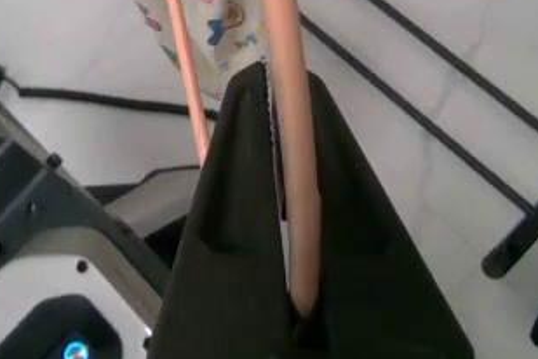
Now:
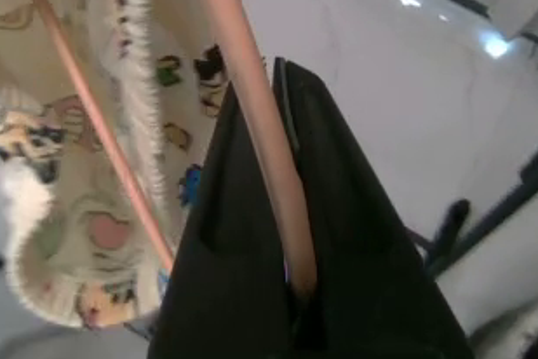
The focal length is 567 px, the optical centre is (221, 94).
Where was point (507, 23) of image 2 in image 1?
out of view
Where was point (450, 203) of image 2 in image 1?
out of view
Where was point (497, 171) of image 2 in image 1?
out of view
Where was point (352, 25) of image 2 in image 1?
out of view
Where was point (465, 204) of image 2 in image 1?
out of view
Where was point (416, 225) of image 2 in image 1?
out of view
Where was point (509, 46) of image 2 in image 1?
out of view
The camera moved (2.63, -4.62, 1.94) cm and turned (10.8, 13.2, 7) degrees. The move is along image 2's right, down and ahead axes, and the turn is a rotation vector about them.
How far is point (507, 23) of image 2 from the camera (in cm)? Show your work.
Same point in image 1: out of view, so can't triangulate
Estimated depth ≈ 136.6 cm
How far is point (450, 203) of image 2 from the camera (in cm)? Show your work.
Same point in image 1: out of view, so can't triangulate
Estimated depth ≈ 116.9 cm
